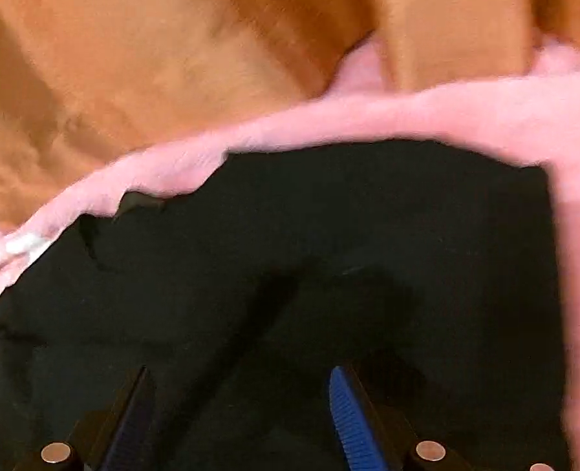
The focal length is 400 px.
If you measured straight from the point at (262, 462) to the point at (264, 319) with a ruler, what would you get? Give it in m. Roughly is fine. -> 0.06 m
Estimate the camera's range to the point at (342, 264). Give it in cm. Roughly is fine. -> 18 cm
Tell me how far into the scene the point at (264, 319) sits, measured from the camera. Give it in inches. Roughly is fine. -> 7 in
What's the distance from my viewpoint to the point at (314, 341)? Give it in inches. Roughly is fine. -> 6 in
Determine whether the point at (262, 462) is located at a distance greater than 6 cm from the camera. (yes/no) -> Yes
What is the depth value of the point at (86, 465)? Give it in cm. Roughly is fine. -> 6 cm
